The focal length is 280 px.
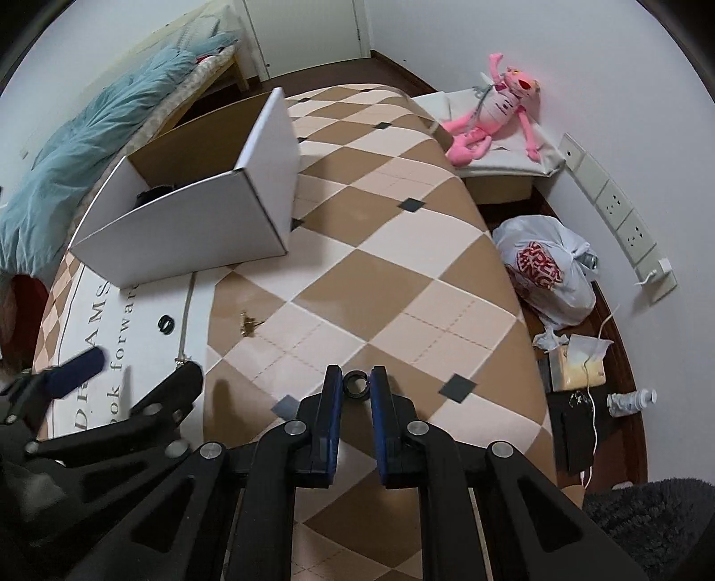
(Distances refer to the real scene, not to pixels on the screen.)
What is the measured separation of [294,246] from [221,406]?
108 millimetres

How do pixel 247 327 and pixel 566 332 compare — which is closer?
pixel 247 327

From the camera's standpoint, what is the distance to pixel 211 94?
1.597 meters

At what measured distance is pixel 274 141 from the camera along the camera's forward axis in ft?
0.485

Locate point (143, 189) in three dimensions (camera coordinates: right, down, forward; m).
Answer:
(-0.223, -0.121, 0.207)

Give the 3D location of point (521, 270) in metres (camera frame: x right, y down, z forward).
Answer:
(0.339, -0.068, 0.488)

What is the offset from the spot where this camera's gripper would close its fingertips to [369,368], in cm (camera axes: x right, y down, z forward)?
(0.6, -0.5, 0.4)

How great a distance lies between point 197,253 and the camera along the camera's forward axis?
0.159 meters

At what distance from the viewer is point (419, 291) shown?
148mm

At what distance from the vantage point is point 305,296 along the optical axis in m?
0.156

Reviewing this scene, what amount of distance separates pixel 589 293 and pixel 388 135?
1.858ft

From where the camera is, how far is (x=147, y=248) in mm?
145

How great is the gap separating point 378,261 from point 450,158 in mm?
464

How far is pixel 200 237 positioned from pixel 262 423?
114 mm

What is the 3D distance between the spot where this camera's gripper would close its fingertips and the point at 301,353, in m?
0.033

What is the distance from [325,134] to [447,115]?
666mm

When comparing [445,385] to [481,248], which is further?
[481,248]

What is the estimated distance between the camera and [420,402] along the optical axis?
0.402 ft

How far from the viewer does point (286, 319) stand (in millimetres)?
151

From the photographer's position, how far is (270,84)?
1541mm

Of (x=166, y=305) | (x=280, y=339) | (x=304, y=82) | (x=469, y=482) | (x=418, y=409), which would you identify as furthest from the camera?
(x=304, y=82)

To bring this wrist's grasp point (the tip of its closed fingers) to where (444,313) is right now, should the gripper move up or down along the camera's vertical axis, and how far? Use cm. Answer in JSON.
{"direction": "up", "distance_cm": 3.2}

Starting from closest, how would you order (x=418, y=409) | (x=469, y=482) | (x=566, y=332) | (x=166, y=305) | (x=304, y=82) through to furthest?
(x=469, y=482) → (x=418, y=409) → (x=166, y=305) → (x=566, y=332) → (x=304, y=82)

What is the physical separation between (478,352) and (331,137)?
0.227 meters

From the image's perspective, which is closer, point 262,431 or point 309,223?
point 262,431

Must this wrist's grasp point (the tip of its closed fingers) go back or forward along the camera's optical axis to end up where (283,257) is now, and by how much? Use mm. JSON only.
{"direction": "forward", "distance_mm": 41}

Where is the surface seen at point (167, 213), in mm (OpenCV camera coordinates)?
(-105, -51, 122)
